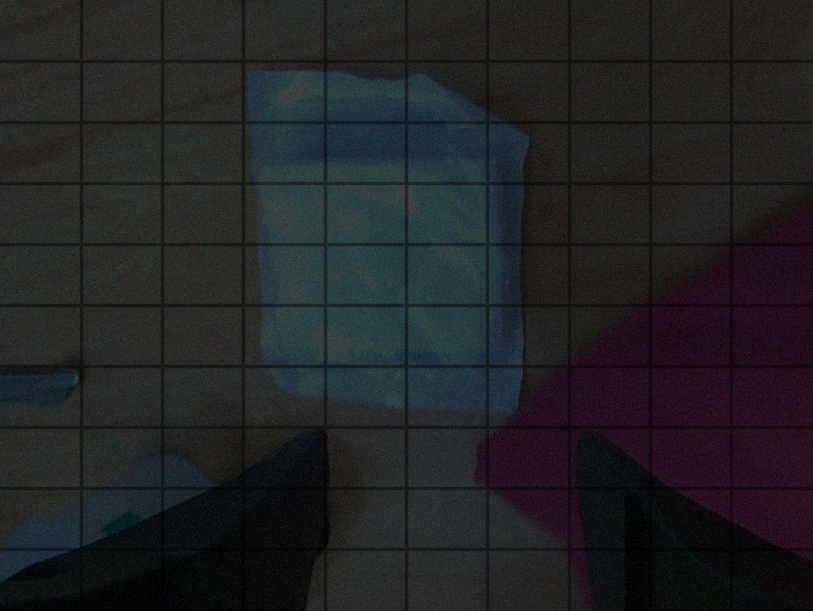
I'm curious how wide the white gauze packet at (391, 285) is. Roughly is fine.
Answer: 9 cm
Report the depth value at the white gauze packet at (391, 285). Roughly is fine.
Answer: 22 cm
